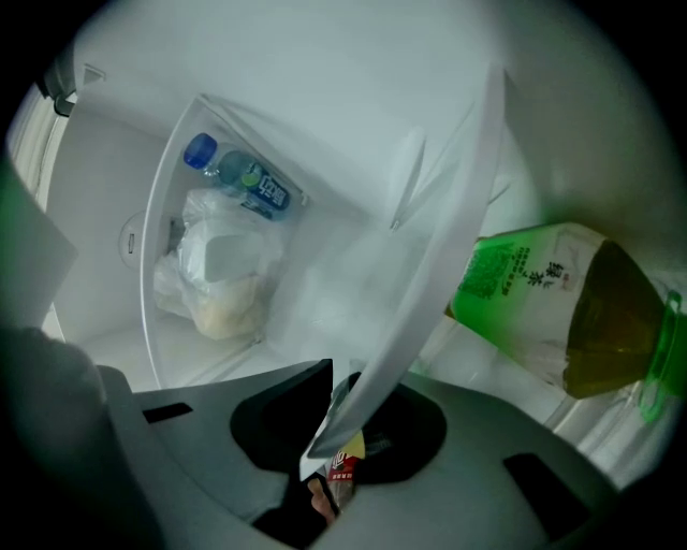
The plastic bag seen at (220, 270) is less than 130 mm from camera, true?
no
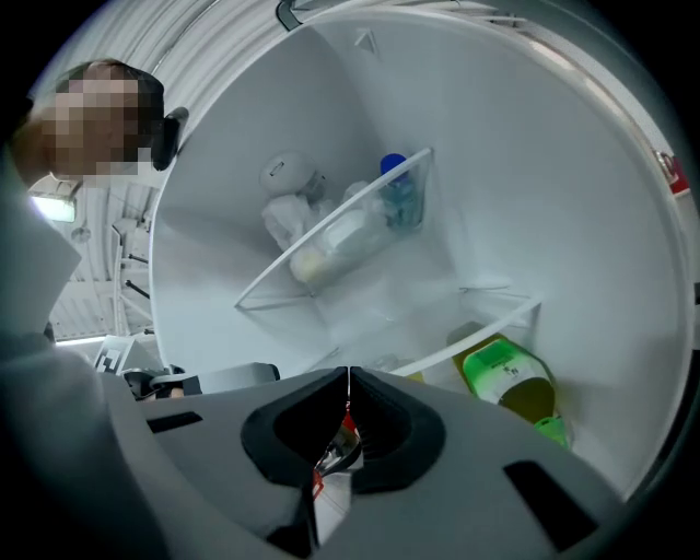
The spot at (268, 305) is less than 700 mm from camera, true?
yes
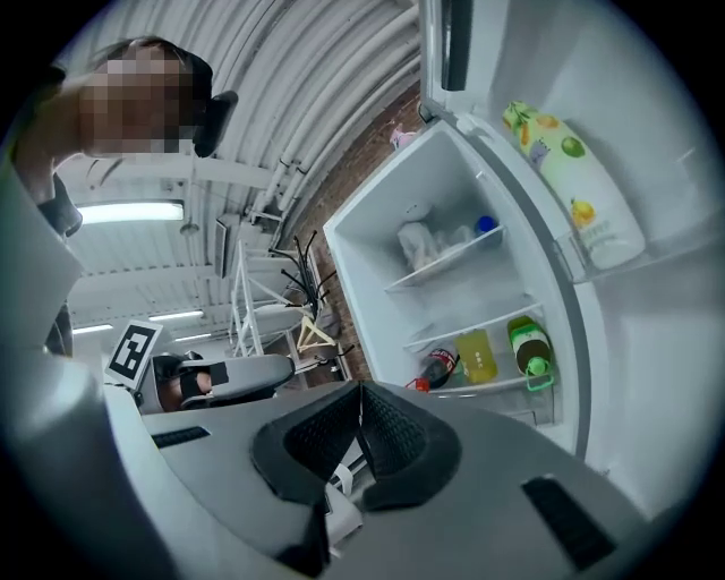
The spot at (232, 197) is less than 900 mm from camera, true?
no
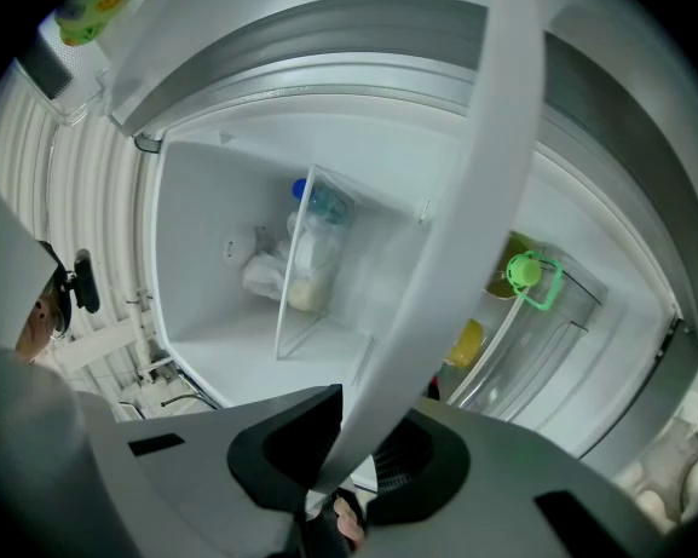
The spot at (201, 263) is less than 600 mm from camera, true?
yes
